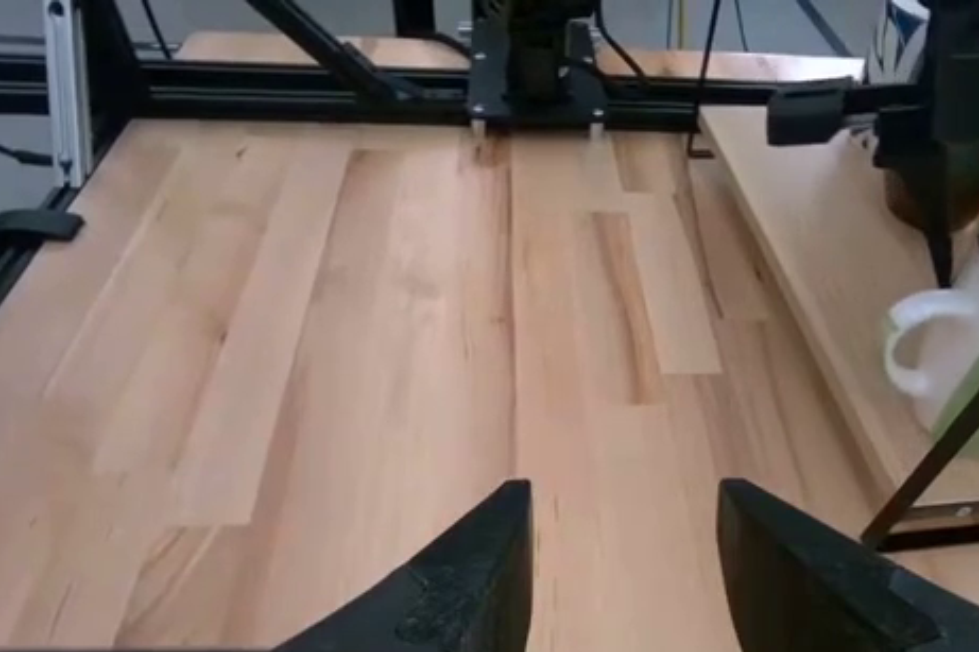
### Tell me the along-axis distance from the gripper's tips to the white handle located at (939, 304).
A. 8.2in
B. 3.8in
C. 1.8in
A

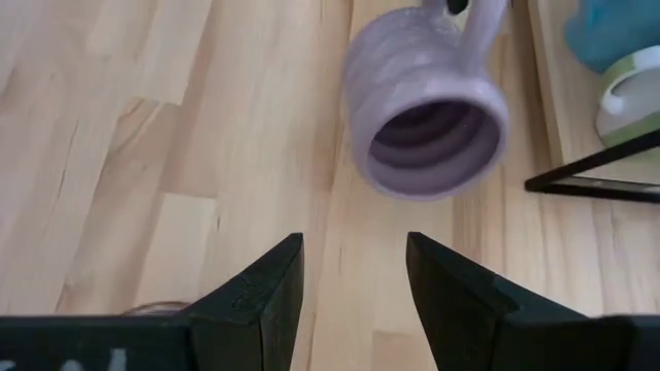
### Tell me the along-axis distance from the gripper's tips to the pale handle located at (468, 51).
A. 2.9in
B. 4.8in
A

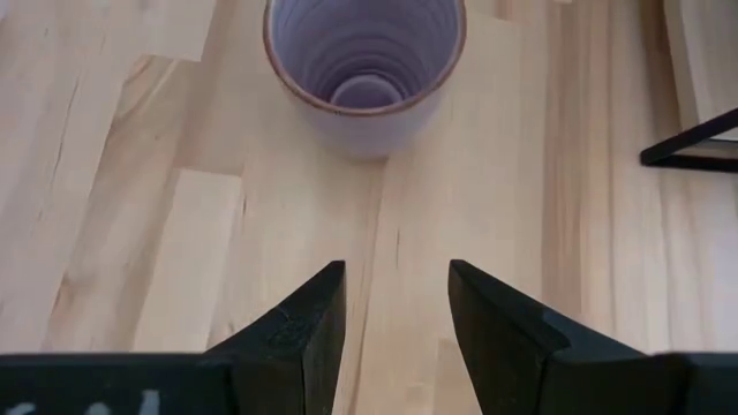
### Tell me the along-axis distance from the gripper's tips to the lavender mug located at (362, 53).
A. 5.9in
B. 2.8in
A

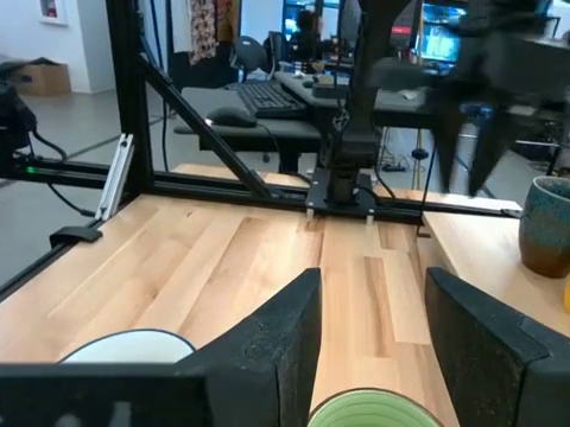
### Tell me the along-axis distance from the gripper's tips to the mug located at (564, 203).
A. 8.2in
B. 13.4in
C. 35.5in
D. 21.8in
B

